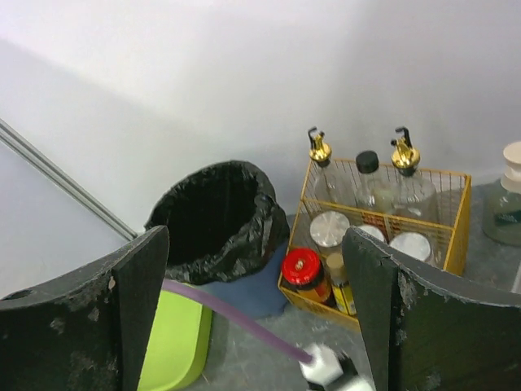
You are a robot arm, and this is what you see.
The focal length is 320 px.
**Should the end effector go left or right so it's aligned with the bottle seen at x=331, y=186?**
Right

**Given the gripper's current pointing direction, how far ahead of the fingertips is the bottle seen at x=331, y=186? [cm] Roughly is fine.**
Around 27 centimetres

